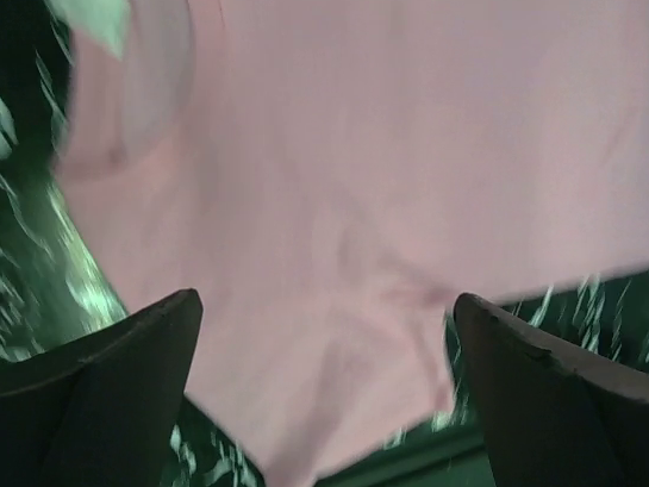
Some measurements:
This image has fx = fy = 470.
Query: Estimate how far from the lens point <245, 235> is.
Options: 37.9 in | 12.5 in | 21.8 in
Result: 12.5 in
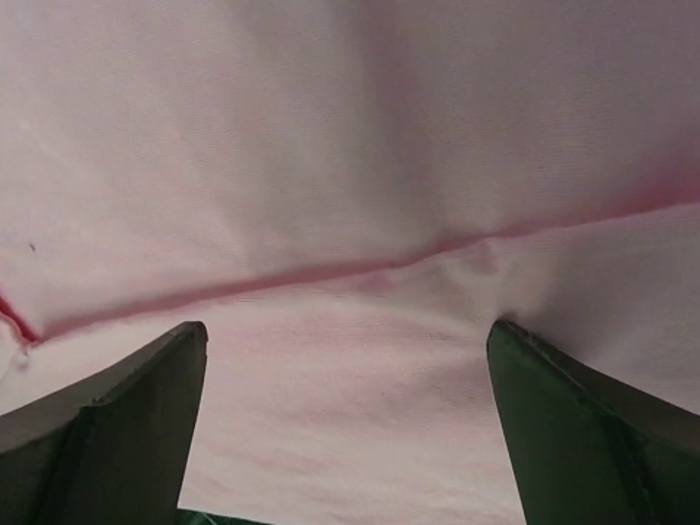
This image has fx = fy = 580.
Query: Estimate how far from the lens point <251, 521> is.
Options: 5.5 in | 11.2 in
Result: 11.2 in
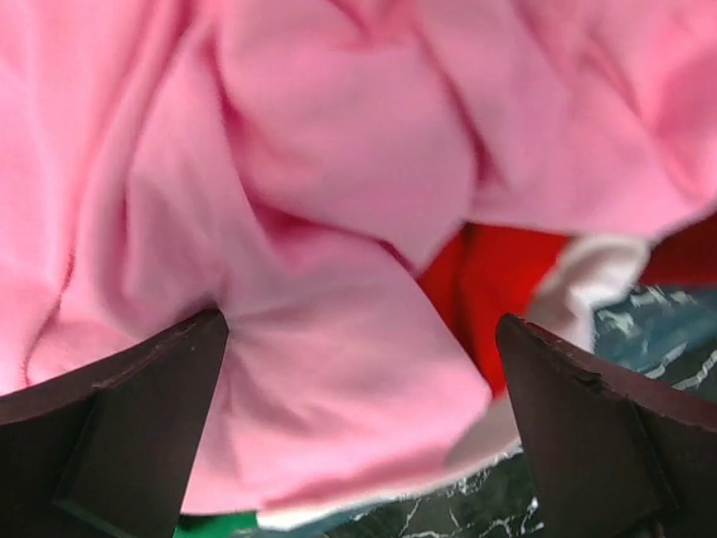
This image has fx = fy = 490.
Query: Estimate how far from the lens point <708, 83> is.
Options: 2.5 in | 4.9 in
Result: 4.9 in
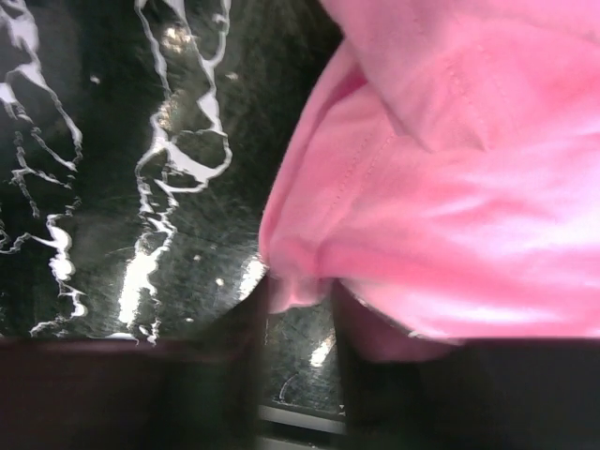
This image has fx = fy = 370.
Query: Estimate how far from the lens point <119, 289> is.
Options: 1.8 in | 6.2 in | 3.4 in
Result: 6.2 in
